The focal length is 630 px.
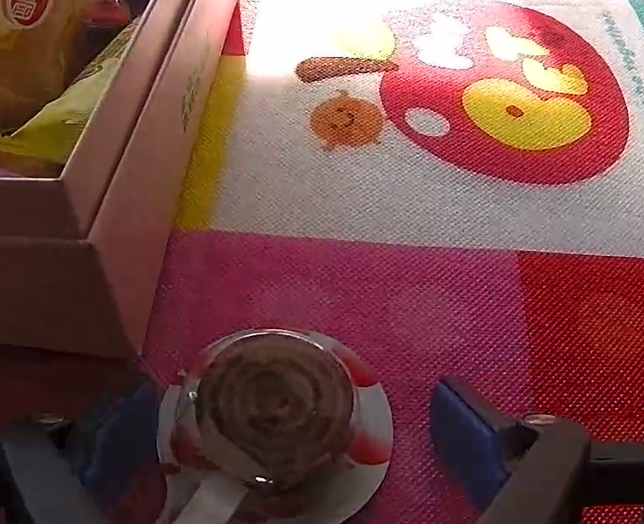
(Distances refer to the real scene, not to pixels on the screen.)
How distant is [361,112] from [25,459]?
0.622 feet

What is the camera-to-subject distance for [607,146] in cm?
23.3

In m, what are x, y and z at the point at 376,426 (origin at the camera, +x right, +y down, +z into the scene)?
(0.013, 0.039, 0.149)

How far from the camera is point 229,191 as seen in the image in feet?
0.69

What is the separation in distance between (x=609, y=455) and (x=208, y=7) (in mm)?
203

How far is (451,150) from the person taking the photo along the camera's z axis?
0.746ft

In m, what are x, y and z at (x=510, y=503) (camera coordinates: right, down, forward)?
(0.024, 0.030, 0.073)

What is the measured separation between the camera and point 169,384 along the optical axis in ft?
0.54

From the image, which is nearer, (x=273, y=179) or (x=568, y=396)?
(x=568, y=396)

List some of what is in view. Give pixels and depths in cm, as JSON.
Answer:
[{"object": "round chocolate-swirl lollipop", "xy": [274, 408], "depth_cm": 12.9}, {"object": "colourful cartoon play mat", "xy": [582, 175], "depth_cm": 22.2}, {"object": "cardboard box", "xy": [121, 175], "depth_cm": 14.6}]

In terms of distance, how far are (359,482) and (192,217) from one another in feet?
0.35

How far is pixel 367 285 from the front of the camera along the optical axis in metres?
0.19

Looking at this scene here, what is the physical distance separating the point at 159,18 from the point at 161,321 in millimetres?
87

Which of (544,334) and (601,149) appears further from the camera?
(601,149)

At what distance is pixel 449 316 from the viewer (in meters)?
0.18

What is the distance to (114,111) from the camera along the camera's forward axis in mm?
142

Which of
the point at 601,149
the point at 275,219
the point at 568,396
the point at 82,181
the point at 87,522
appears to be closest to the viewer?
the point at 87,522

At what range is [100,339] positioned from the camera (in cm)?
16.2
